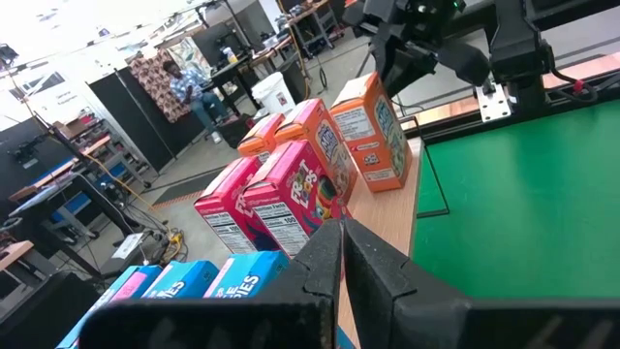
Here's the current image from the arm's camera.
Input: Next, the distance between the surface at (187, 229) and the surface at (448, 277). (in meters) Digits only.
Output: 3.027
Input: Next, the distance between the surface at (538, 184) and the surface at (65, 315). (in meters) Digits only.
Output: 2.458
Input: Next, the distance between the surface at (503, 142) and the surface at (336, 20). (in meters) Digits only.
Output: 5.593
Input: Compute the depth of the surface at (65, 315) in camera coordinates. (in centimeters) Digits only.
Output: 187.8
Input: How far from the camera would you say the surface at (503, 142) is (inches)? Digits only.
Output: 23.1
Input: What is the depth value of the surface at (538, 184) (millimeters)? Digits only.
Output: 471
